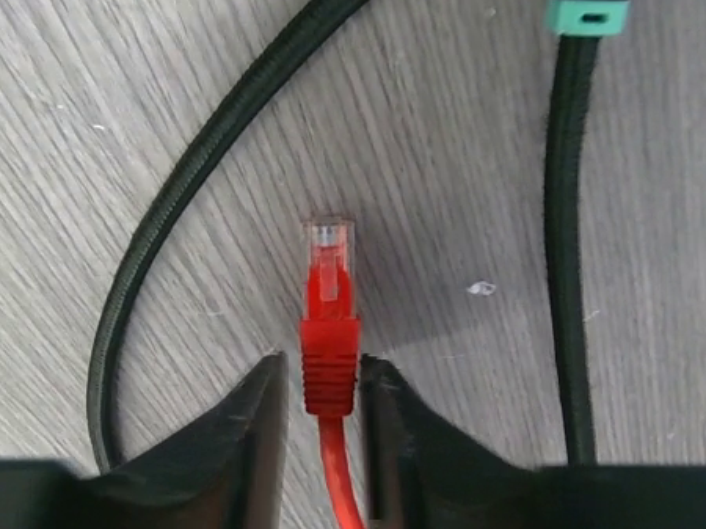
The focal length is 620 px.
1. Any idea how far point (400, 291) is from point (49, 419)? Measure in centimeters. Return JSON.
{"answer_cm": 10.6}
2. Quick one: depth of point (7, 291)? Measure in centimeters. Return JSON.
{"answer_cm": 14.4}
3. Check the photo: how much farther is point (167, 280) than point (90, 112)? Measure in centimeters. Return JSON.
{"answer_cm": 2.2}
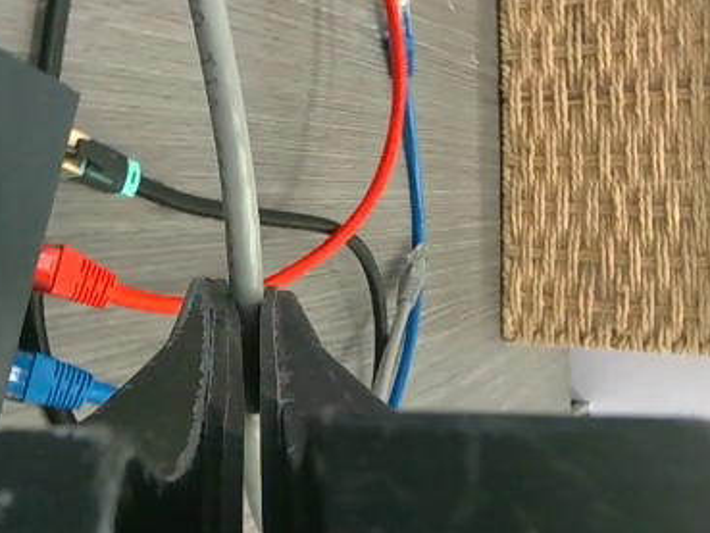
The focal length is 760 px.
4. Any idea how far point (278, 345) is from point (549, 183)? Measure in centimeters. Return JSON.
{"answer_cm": 45.2}
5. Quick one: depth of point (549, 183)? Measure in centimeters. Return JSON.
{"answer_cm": 53.3}
